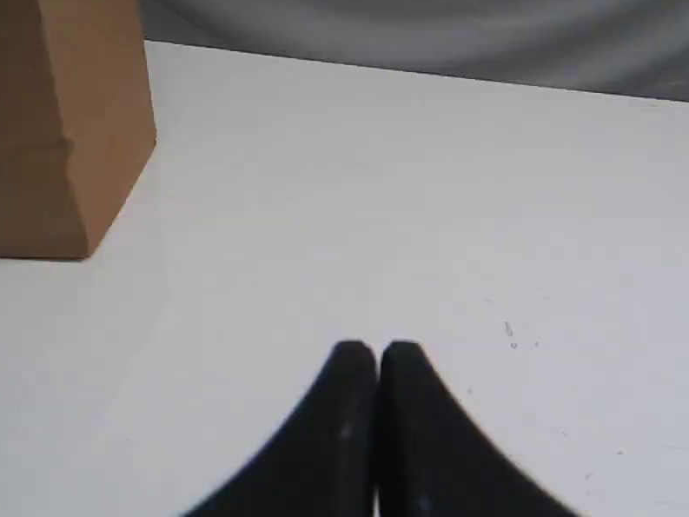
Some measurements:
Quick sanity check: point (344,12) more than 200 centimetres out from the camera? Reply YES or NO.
NO.

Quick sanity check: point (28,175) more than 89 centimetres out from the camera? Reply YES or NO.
NO.

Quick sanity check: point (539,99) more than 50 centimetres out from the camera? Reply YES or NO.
YES.

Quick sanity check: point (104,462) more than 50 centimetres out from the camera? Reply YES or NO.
NO.

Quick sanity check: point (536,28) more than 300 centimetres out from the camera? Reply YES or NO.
NO.

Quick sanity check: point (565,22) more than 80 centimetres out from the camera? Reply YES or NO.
YES.

